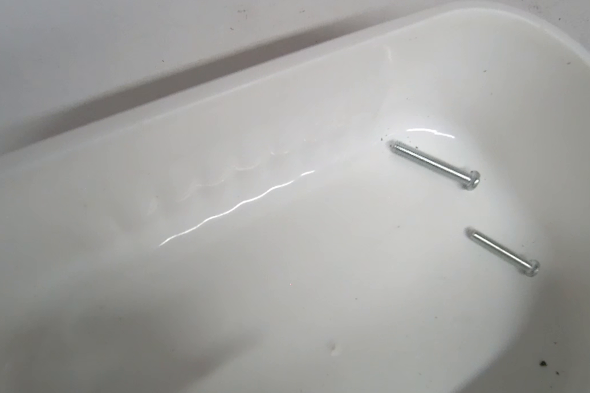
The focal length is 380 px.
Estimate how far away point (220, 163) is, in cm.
15.5
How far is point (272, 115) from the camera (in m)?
0.153
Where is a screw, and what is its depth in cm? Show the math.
Position in the image: (466, 177)
Edge pixels: (391, 149), (477, 183)
Apparent size = √((477 - 391)² + (183 - 149)²) = 92 px
Physical size ≈ 4.5 cm
Depth = focal length × physical size / apparent size = 380 × 4.5 / 92 = 18.6 cm
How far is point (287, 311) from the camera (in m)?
0.154
